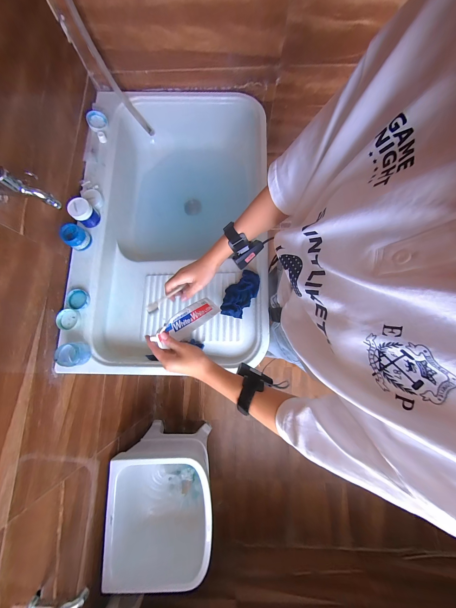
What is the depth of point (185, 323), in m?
0.469
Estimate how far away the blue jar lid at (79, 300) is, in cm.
59.1
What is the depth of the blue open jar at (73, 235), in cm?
59.9
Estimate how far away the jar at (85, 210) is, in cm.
61.3
